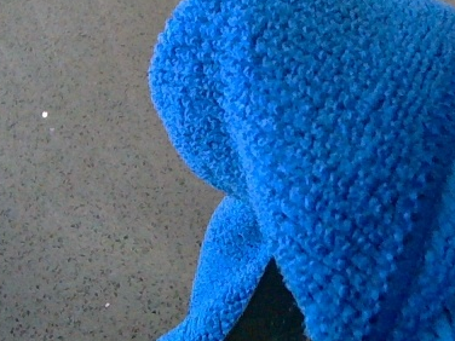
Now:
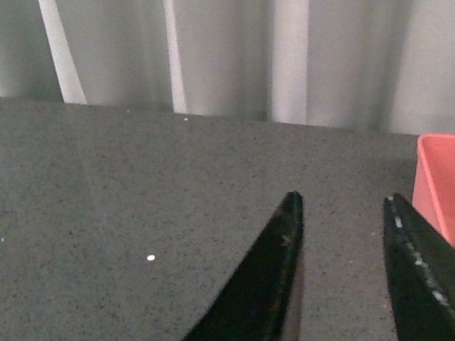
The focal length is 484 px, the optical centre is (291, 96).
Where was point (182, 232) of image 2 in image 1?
hidden
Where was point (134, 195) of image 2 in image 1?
hidden
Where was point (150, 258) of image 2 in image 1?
hidden
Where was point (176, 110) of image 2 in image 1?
out of view
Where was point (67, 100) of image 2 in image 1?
out of view
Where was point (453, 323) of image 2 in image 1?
on the gripper
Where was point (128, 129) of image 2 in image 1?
out of view
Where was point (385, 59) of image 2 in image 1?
out of view
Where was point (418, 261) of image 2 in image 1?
on the gripper
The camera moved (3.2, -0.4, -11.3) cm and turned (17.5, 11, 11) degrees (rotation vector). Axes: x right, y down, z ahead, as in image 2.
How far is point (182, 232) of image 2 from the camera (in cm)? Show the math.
Match in image 1: hidden, so can't triangulate
Depth by eye ≈ 48.4 cm
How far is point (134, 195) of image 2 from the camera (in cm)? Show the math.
Match in image 1: hidden, so can't triangulate
Depth by eye ≈ 52.7 cm
